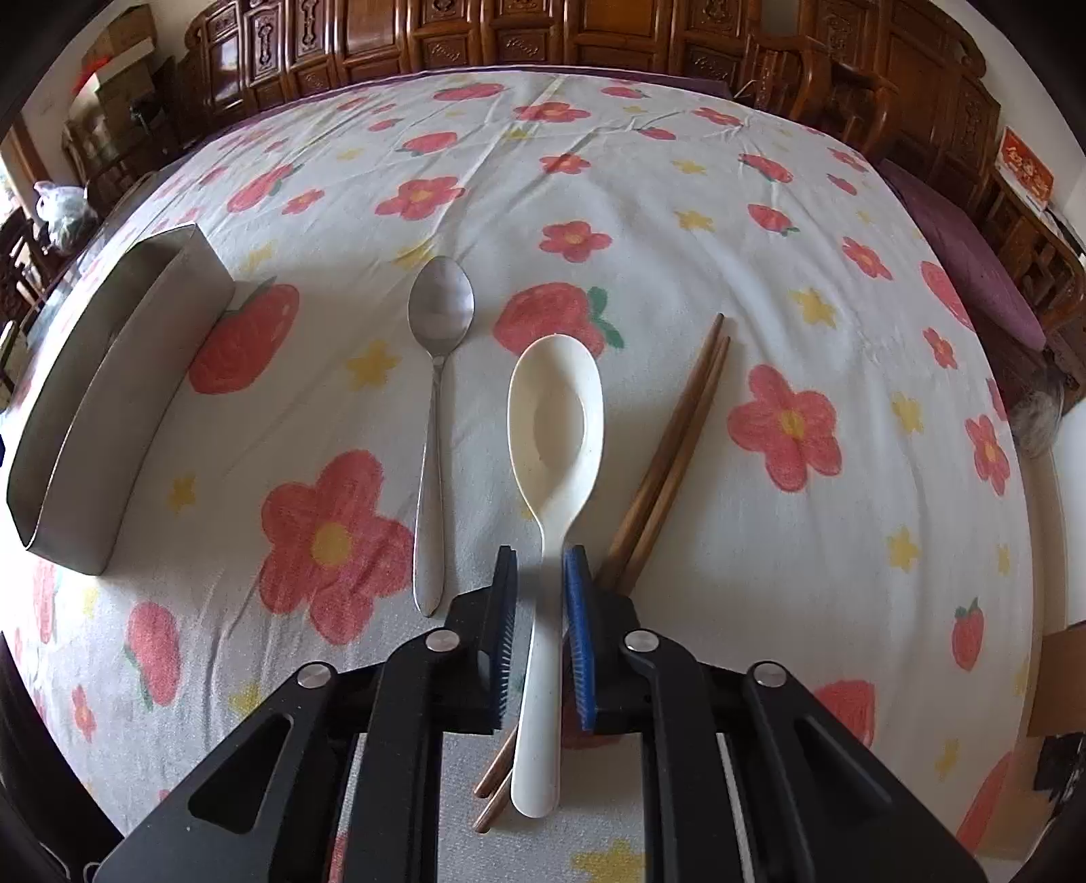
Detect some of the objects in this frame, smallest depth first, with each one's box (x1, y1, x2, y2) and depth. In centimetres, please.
- brown wooden chopstick: [472, 314, 730, 833]; 13.2 cm
- silver metal spoon: [408, 256, 474, 617]; 16.7 cm

